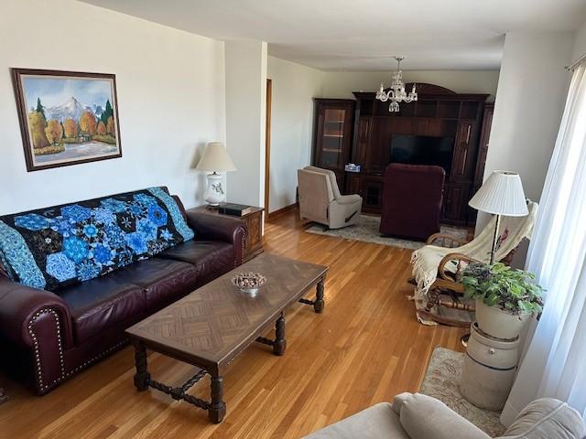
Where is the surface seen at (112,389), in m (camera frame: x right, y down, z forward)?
(-1.11, 1.04, 2.49)

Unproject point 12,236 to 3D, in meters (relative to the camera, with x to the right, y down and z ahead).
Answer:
(-1.83, 0.11, 2.65)

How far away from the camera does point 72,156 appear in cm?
325

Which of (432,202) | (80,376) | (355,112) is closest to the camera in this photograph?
(80,376)

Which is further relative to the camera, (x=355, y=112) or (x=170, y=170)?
(x=355, y=112)

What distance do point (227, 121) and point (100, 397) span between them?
344 centimetres

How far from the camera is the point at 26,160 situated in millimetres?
2908

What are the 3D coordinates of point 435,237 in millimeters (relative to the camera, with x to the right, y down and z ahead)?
(1431, 179, 4094)

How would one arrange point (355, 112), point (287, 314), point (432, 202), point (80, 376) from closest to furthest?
point (80, 376)
point (287, 314)
point (432, 202)
point (355, 112)

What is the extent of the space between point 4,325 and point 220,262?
1763 millimetres

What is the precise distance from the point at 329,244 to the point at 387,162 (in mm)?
2585

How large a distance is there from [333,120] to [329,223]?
244 cm

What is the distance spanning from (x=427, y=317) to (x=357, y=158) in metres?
4.33

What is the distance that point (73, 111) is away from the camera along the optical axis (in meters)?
3.22

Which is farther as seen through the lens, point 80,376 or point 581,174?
point 80,376

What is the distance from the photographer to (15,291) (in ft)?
7.62

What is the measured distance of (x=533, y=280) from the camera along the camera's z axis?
95.2 inches

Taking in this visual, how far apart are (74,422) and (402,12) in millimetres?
3367

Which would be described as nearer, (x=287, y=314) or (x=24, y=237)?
(x=24, y=237)

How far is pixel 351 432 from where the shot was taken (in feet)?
5.47

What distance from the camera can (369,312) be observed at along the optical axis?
141 inches

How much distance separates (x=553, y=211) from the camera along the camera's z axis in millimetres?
2689

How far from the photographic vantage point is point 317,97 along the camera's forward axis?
7586 millimetres
